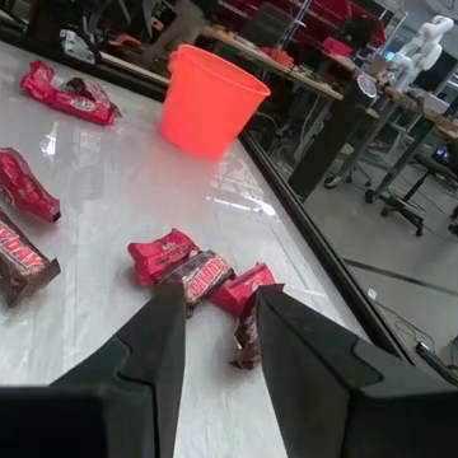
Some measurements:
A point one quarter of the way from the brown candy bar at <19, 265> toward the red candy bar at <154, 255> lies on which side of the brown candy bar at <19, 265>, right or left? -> right
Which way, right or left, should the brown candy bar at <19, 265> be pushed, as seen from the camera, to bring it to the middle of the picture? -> right
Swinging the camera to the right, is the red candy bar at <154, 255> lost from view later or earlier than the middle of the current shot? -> earlier
